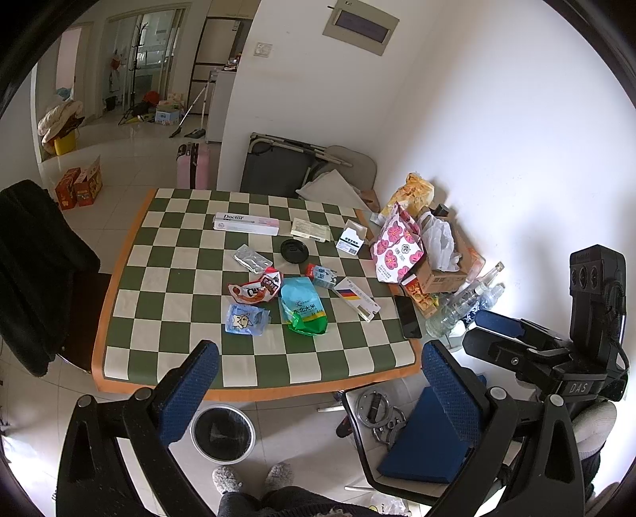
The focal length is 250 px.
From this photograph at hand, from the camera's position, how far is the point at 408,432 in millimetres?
723

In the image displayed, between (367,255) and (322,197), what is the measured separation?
26.50 inches

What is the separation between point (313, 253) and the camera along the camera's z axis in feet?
2.600

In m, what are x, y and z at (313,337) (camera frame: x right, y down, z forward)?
(-0.018, 0.169, 0.599)

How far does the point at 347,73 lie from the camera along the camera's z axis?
3.488 ft

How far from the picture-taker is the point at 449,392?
8.2cm

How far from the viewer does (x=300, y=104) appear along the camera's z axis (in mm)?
1200

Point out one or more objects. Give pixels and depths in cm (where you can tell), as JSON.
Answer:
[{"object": "black lid", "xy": [294, 251], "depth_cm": 75.9}, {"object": "toothpaste box", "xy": [247, 223], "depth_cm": 73.8}, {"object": "blue-cushioned chair", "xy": [421, 434], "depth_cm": 67.0}, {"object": "flowered bag", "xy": [396, 245], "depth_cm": 74.6}, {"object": "blue wrapper", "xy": [245, 320], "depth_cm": 53.0}, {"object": "clear wrapper", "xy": [253, 259]}]

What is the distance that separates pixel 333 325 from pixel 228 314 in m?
0.274

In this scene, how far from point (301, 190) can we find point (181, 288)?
42.60 inches

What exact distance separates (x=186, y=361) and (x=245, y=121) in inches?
60.12

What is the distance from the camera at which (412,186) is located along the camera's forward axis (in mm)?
876

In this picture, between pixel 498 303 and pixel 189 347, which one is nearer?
pixel 189 347

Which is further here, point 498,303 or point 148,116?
point 148,116

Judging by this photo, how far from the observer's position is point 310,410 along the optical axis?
1.104 m

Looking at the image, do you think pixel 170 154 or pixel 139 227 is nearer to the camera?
pixel 139 227

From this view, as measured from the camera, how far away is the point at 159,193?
2.389ft

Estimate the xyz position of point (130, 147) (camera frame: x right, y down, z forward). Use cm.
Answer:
(-227.4, -146.5, 196.3)
